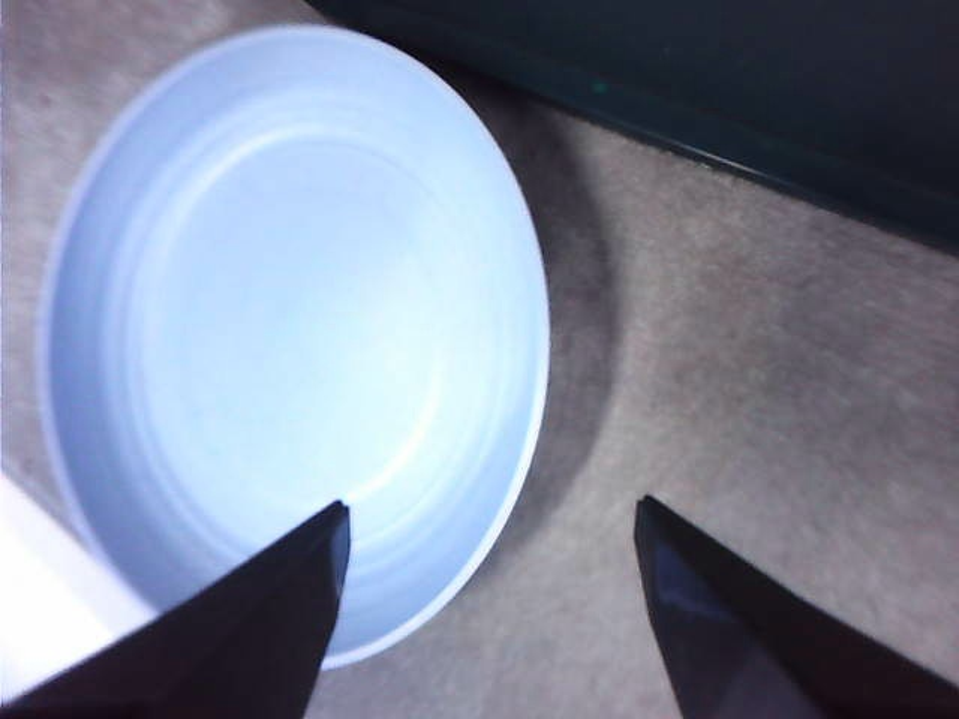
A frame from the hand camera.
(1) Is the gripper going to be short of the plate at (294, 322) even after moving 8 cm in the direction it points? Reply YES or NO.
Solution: YES
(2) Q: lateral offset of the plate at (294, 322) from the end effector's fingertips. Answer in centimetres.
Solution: left 7.1 cm
